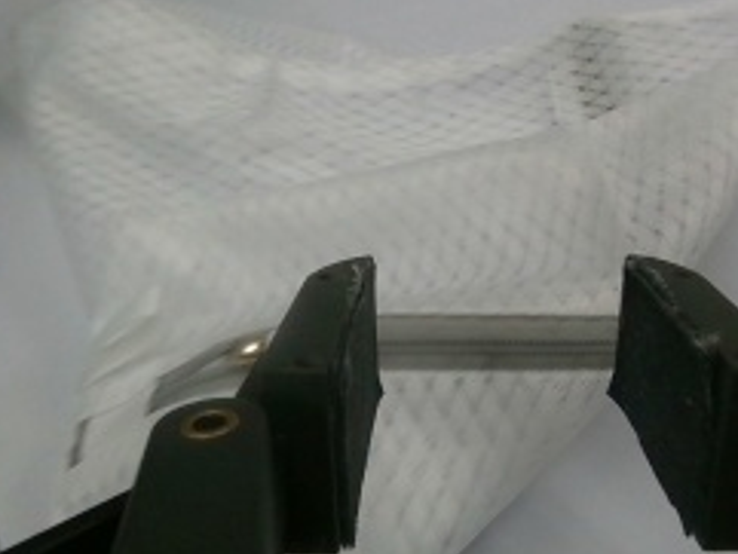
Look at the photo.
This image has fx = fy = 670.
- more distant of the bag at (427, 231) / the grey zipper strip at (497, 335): the bag
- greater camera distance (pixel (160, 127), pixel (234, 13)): pixel (234, 13)
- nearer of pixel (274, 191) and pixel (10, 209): pixel (274, 191)
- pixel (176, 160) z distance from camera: 0.257 m
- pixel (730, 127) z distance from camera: 0.192 m
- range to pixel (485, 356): 0.173 m
